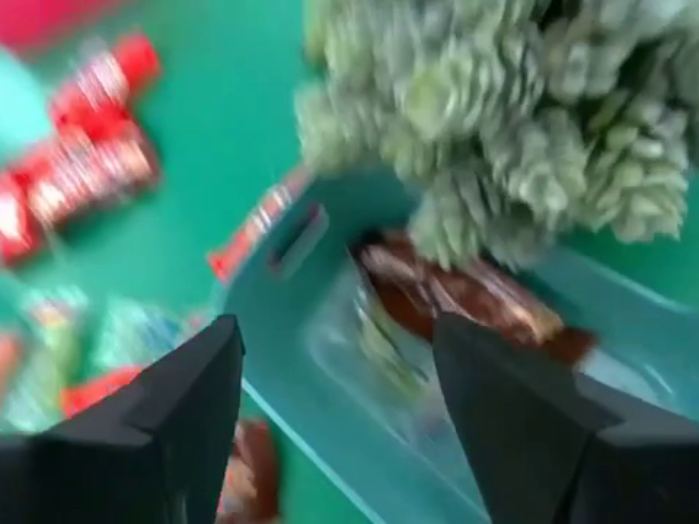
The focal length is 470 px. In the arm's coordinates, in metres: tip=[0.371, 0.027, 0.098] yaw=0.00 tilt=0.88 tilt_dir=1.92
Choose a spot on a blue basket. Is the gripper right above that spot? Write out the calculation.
Blue basket: pixel (676, 354)
Spot straight below the gripper: (410, 400)
Error right in the image ~ 0.089 m
Error up in the image ~ 0.008 m
Image right, in the arm's axes = (cos(yaw), sin(yaw)) = (cos(0.00), sin(0.00)) = (1.000, 0.000)
Image up, in the arm's axes = (-sin(yaw), cos(yaw)) = (0.000, 1.000)
Move = error right * image right + error up * image up = 0.089 * (1.000, 0.000) + 0.008 * (0.000, 1.000) = (0.089, 0.008) m
Goal = tip + move = (0.371, 0.027) + (0.089, 0.008) = (0.460, 0.035) m
Length of the move = sqrt(0.089**2 + 0.008**2) = 0.089 m
Lined up (within 0.02 m)? 0.089 >= 0.02, so no
